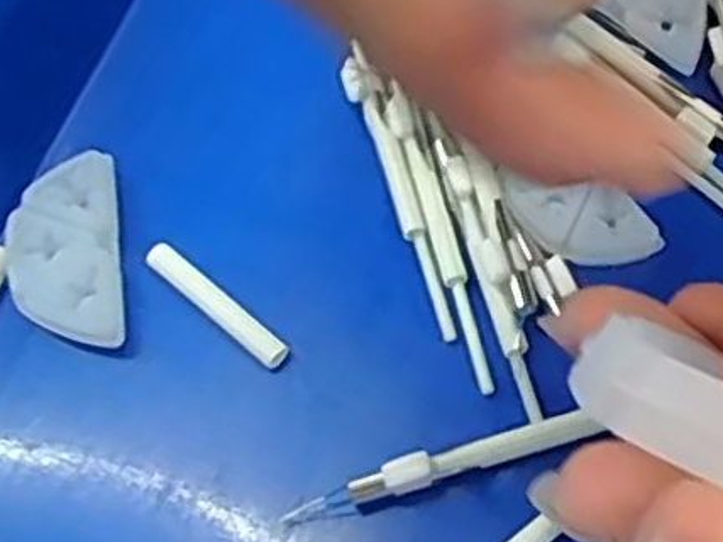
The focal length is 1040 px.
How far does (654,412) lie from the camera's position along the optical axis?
98mm

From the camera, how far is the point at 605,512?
0.333 ft

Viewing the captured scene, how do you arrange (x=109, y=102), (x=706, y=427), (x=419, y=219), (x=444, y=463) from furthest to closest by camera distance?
(x=109, y=102), (x=419, y=219), (x=444, y=463), (x=706, y=427)

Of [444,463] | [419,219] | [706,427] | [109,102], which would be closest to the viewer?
[706,427]

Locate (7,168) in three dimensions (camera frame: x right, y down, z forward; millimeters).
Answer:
(-69, -20, 220)

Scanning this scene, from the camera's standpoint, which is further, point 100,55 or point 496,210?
point 100,55

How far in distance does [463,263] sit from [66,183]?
0.255 feet

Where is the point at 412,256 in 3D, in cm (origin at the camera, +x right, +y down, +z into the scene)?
(1.0, -0.3, 20.4)

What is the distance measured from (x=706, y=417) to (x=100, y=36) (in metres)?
0.18

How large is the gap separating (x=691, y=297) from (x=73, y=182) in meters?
0.13

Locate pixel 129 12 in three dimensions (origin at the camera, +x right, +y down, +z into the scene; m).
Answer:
(-0.049, -0.055, 0.239)

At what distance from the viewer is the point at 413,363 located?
0.20 m

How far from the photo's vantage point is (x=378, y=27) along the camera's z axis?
4.11 inches

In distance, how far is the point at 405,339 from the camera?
7.84 inches

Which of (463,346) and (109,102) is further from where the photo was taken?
(109,102)

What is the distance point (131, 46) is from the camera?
0.24 meters

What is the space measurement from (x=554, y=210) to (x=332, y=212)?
0.04 meters

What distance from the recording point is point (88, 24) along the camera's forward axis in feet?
0.76

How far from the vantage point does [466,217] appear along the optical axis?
0.20m

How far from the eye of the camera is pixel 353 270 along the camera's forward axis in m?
0.20

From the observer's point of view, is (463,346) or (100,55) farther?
(100,55)
